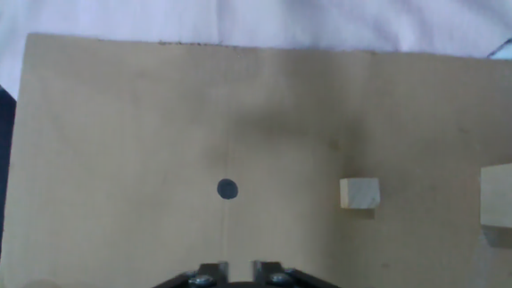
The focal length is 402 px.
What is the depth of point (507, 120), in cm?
43.5
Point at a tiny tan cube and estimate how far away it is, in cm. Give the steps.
Position in the image: (358, 193)
Edges: (340, 193), (379, 193)
Size in pixels = 379 - 340 = 39 px
True size: about 3.8 cm
Depth = focal length * true size / size in pixels = 402 * 3.8 / 39 = 39.2 cm
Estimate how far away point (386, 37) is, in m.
0.446
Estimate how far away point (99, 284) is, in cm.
41.6
